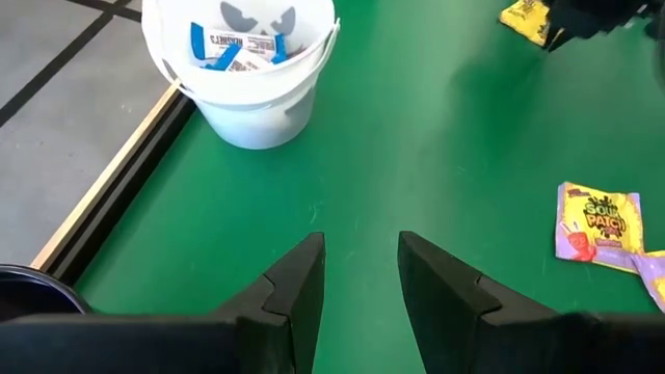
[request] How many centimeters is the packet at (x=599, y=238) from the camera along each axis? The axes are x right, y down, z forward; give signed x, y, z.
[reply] [23.8, 4.4, 30.0]
